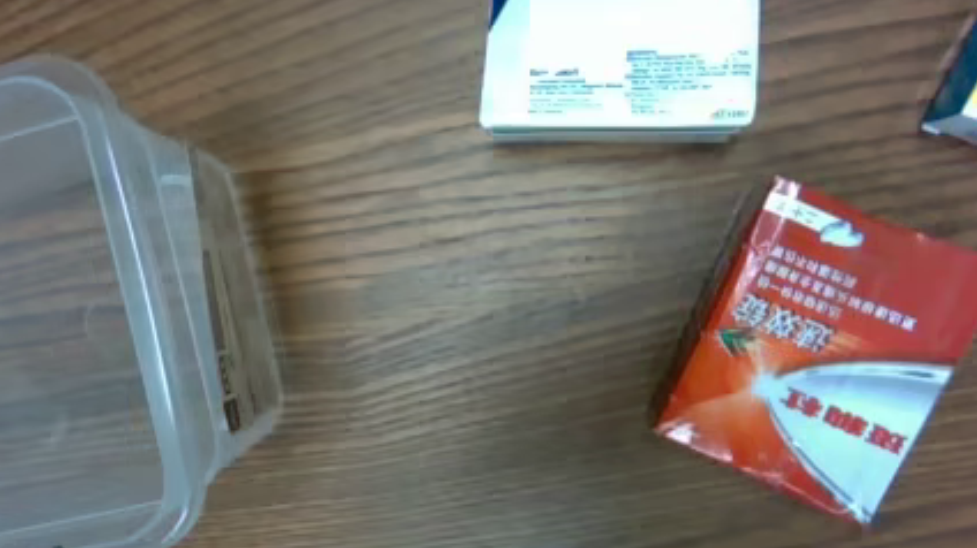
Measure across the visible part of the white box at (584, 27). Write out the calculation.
Physical size ~ 7.6 cm
Edge pixels: (491, 27), (756, 27)
Apparent size = 756 - 491 = 265 px
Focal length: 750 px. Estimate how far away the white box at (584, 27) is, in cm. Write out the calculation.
Distance from the camera = focal length * physical size / apparent size = 750 * 7.6 / 265 = 21.5 cm
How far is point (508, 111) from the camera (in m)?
0.23
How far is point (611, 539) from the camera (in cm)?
27.0
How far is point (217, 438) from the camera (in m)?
0.20
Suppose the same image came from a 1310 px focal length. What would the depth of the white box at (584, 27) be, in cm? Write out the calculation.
Distance from the camera = focal length * physical size / apparent size = 1310 * 7.6 / 265 = 37.6 cm
